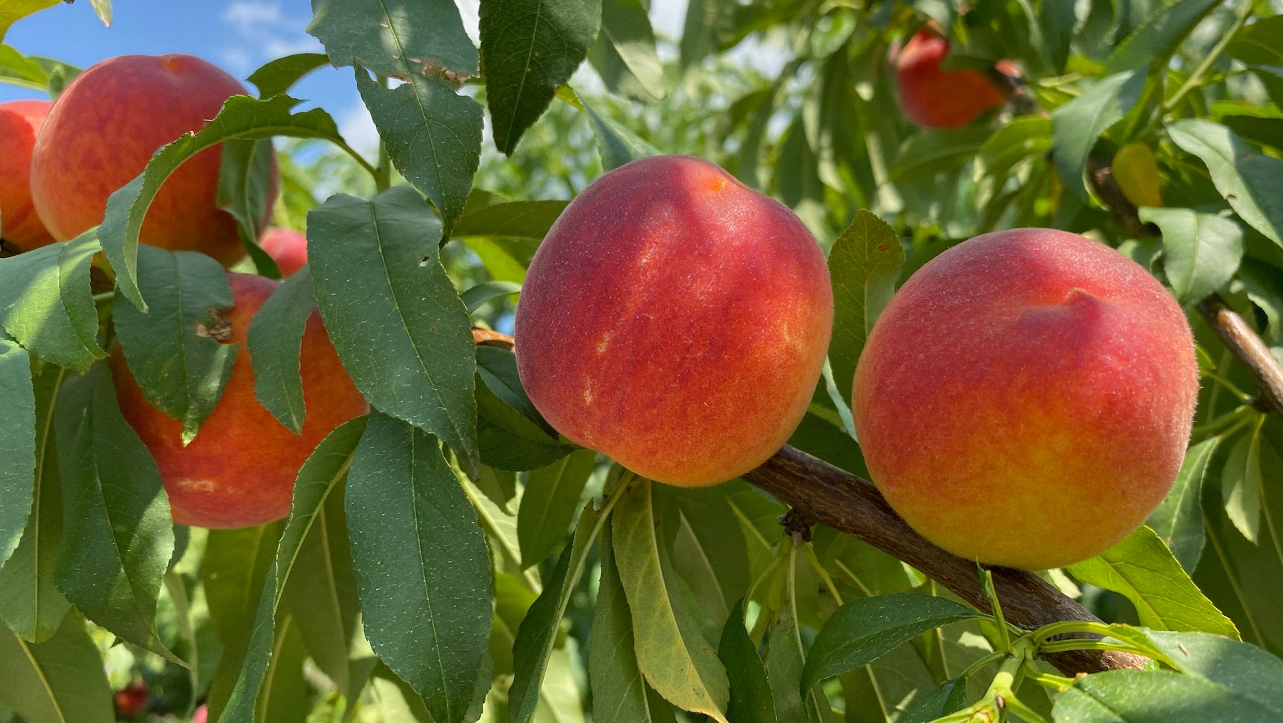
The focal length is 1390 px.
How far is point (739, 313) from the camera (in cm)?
29.3
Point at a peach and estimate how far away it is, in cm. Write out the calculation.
Position in the image: (1026, 398)
Opposite edges: (885, 496), (1170, 296)
Size in pixels = √((1170 - 885)² + (496 - 296)²) = 348 px
True size ≈ 7.2 cm
Distance = focal length · true size / size in pixels = 1390 · 7.2 / 348 = 28.8 cm
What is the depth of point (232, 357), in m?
0.340
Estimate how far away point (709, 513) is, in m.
0.392
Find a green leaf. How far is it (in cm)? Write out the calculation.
Position in the image: (111, 514)
Opposite edges: (90, 370), (136, 645)
Size in pixels = √((136 - 90)² + (645 - 370)²) = 279 px
True size ≈ 6.5 cm
Distance = focal length · true size / size in pixels = 1390 · 6.5 / 279 = 32.4 cm
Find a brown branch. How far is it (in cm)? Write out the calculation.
Position in the image: (909, 545)
Opposite edges: (477, 329), (1139, 663)
Size in pixels = √((1139 - 477)² + (663 - 329)²) = 741 px
True size ≈ 17.2 cm
Distance = focal length · true size / size in pixels = 1390 · 17.2 / 741 = 32.3 cm
